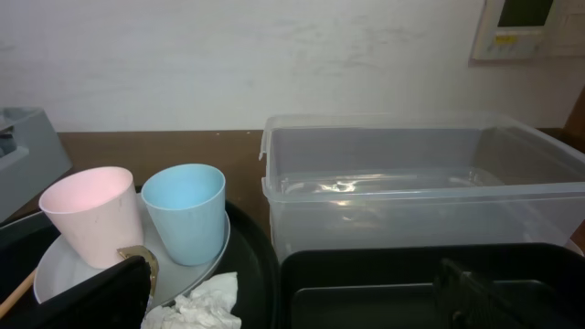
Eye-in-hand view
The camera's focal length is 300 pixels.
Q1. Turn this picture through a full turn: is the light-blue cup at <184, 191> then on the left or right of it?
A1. Left

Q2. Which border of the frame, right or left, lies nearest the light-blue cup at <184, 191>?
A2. Left

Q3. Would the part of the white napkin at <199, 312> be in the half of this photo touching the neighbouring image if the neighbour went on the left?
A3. Yes

